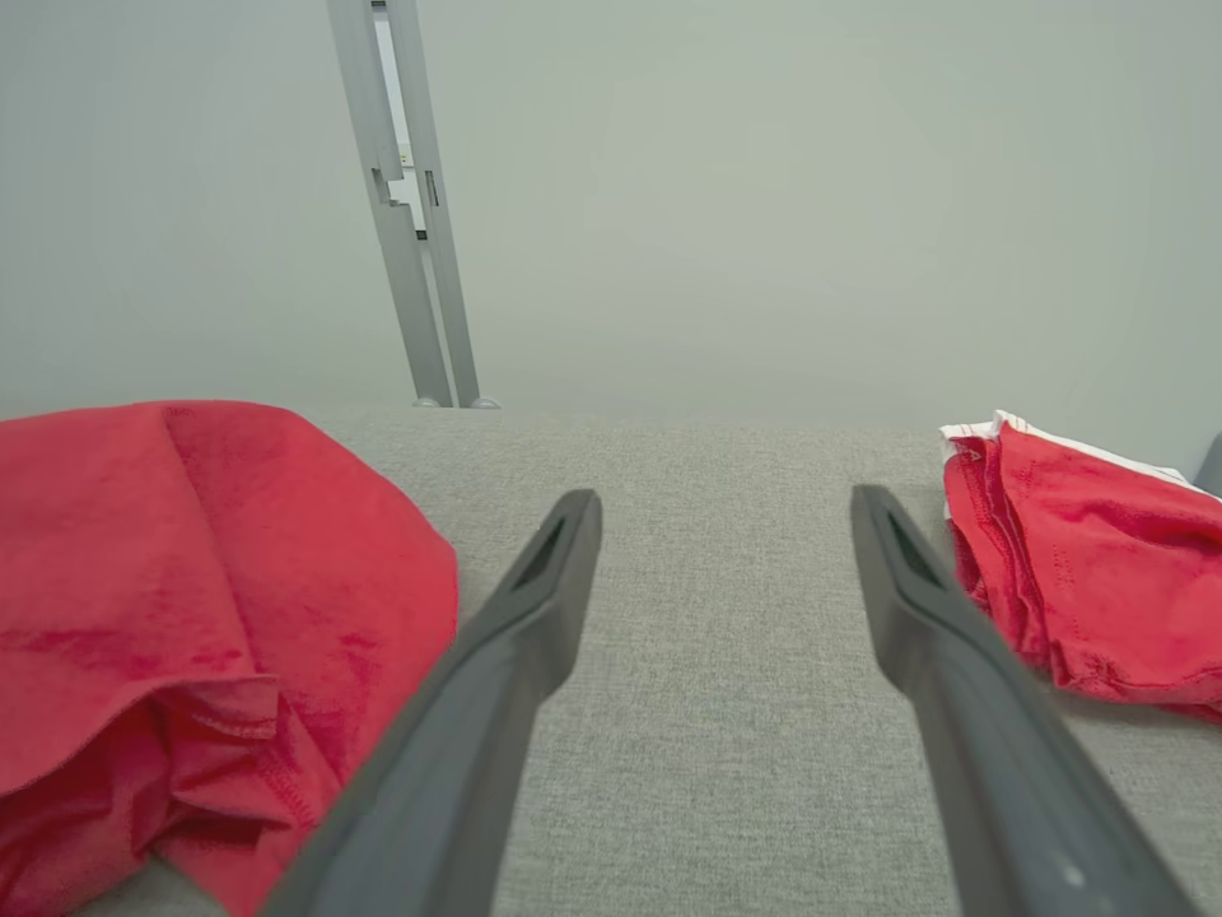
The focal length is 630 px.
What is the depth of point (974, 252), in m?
0.680
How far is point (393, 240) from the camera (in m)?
0.701
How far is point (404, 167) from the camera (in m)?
0.667
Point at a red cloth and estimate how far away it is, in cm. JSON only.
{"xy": [173, 603], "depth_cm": 18.4}
